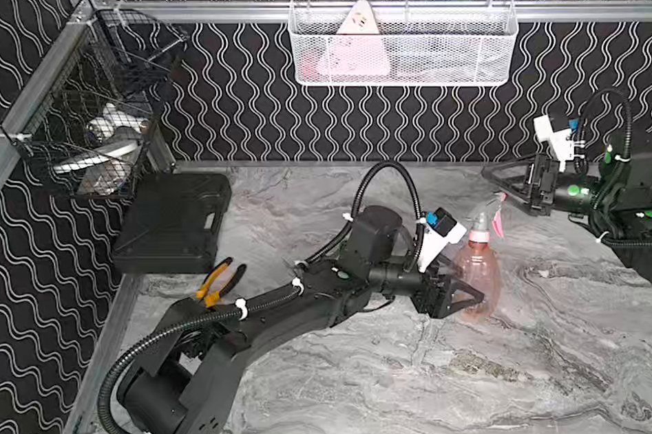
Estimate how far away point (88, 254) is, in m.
0.965
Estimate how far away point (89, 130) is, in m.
0.858
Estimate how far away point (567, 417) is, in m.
0.864
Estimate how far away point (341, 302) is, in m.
0.655
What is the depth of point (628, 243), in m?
0.627
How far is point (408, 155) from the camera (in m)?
1.257
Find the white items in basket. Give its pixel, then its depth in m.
(115, 137), 0.885 m
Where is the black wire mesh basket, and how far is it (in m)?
(91, 129), 0.859 m
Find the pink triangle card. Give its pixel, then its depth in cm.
(355, 47), 91.6 cm
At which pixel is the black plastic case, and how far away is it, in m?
(173, 221), 1.058 m
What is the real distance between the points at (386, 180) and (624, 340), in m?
0.598
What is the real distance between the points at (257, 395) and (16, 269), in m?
0.420
